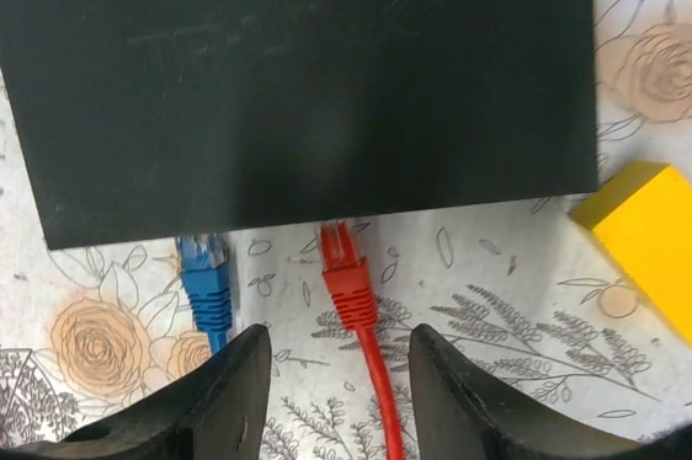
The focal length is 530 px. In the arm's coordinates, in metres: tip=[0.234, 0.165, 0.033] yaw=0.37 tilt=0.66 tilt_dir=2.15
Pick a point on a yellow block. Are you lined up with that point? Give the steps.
Yellow block: pixel (683, 258)
Where the gripper would land if lowered straight down: (349, 312)
Error right in the picture: about 0.089 m
Error up in the picture: about 0.022 m
Picture right, in the arm's axes = (cos(yaw), sin(yaw)) = (cos(0.37), sin(0.37)) = (0.932, 0.362)
Picture up, in the arm's axes = (-sin(yaw), cos(yaw)) = (-0.362, 0.932)
Move = error right * picture right + error up * picture up = 0.089 * (0.932, 0.362) + 0.022 * (-0.362, 0.932) = (0.075, 0.053) m
New position = tip + move = (0.234, 0.165) + (0.075, 0.053) = (0.309, 0.218) m
Length of the move = sqrt(0.075^2 + 0.053^2) = 0.092 m
Lined up (within 0.02 m)? 0.092 >= 0.02, so no
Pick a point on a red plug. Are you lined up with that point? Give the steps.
Red plug: pixel (342, 274)
Where the gripper would land if lowered straight down: (349, 312)
Error right in the picture: about -0.002 m
Error up in the picture: about 0.012 m
Picture right, in the arm's axes = (cos(yaw), sin(yaw)) = (cos(0.37), sin(0.37)) = (0.932, 0.362)
Picture up, in the arm's axes = (-sin(yaw), cos(yaw)) = (-0.362, 0.932)
Move = error right * picture right + error up * picture up = -0.002 * (0.932, 0.362) + 0.012 * (-0.362, 0.932) = (-0.006, 0.010) m
New position = tip + move = (0.234, 0.165) + (-0.006, 0.010) = (0.228, 0.175) m
Length of the move = sqrt((-0.006)^2 + 0.010^2) = 0.012 m
Lined up (within 0.02 m)? 0.012 < 0.02, so yes
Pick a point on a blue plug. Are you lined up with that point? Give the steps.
Blue plug: pixel (206, 277)
Where the gripper would land if lowered straight down: (349, 312)
Error right in the picture: about -0.044 m
Error up in the picture: about 0.012 m
Picture right, in the arm's axes = (cos(yaw), sin(yaw)) = (cos(0.37), sin(0.37)) = (0.932, 0.362)
Picture up, in the arm's axes = (-sin(yaw), cos(yaw)) = (-0.362, 0.932)
Move = error right * picture right + error up * picture up = -0.044 * (0.932, 0.362) + 0.012 * (-0.362, 0.932) = (-0.045, -0.005) m
New position = tip + move = (0.234, 0.165) + (-0.045, -0.005) = (0.189, 0.160) m
Length of the move = sqrt((-0.045)^2 + (-0.005)^2) = 0.045 m
Lined up (within 0.02 m)? 0.045 >= 0.02, so no
